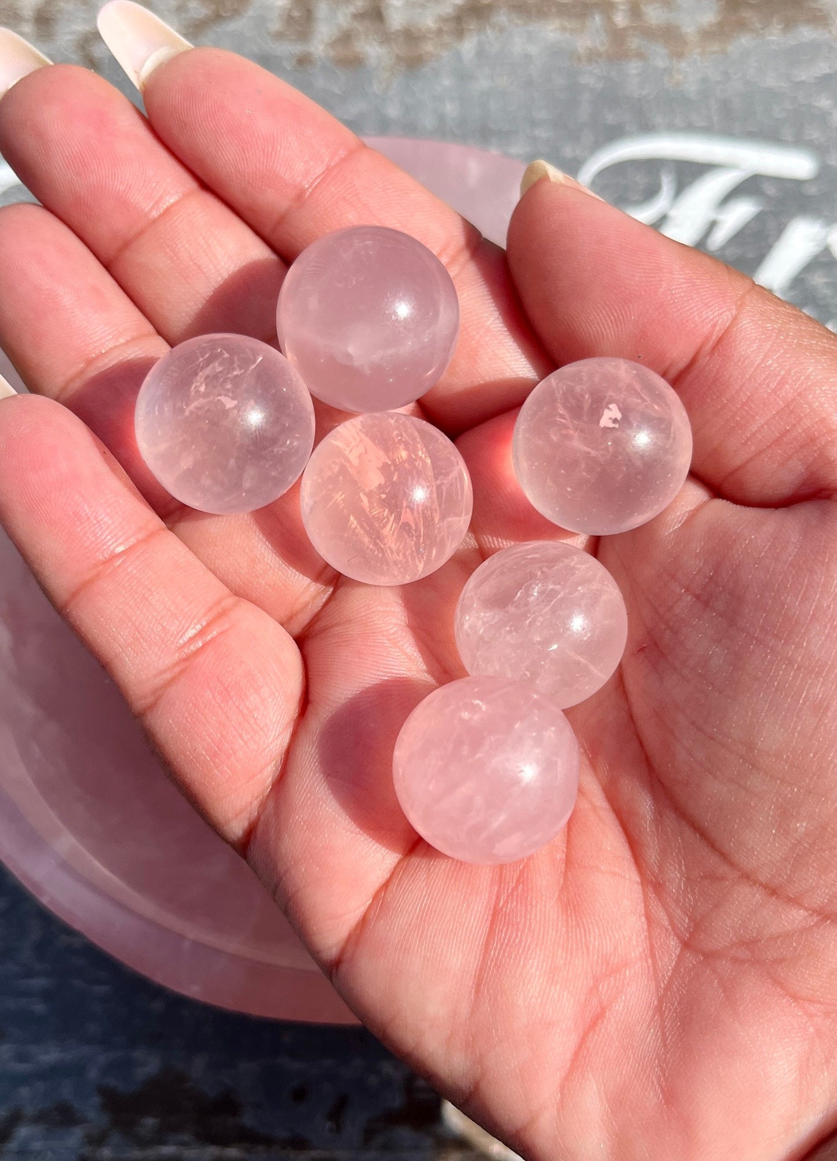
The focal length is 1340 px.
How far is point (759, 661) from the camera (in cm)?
14.0
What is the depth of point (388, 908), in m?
0.14
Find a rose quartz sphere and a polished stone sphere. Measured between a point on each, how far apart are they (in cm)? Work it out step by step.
Rose quartz sphere: at (485, 770), depth ≈ 13.6 cm
Polished stone sphere: at (367, 318), depth ≈ 15.0 cm
Gap in the image plane ≈ 5.0 cm
Depth gap = 15.0 - 13.6 = 1.4 cm
Straight-line distance = √(gap in the image plane² + depth gap²) = √(5.0² + 1.4²) = 5.2 cm
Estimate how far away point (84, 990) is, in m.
0.18
